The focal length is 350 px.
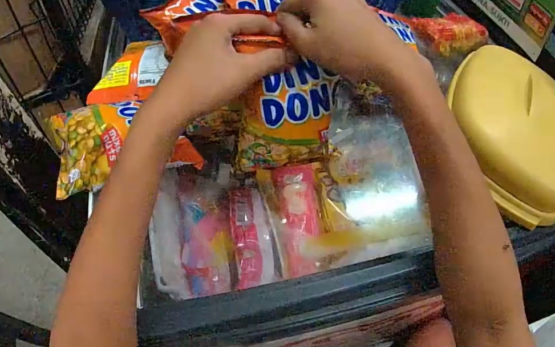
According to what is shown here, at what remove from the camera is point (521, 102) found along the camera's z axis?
12.15 inches

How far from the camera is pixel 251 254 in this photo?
437 mm

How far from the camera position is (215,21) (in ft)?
0.800

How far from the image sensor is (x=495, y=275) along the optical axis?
0.219 metres

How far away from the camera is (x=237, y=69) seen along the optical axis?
24.4cm

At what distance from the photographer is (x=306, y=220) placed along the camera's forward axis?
1.485 feet
